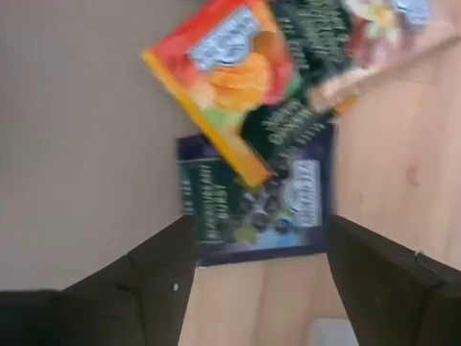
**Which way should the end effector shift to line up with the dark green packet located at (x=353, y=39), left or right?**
Right, no doubt.

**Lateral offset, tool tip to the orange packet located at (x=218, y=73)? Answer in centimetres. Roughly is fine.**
2 cm to the left, approximately.

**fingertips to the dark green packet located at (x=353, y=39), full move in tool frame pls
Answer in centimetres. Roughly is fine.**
The TCP reaches the dark green packet located at (x=353, y=39) after a tool-frame translation of 4 cm to the right, 6 cm up and 6 cm forward.

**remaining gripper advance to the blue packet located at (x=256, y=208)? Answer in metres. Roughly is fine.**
About 0.04 m, forward only.

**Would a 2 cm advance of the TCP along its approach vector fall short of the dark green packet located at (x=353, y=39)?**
yes

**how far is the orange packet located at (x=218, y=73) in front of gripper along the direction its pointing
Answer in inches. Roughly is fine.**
The orange packet located at (x=218, y=73) is 2 in ahead.

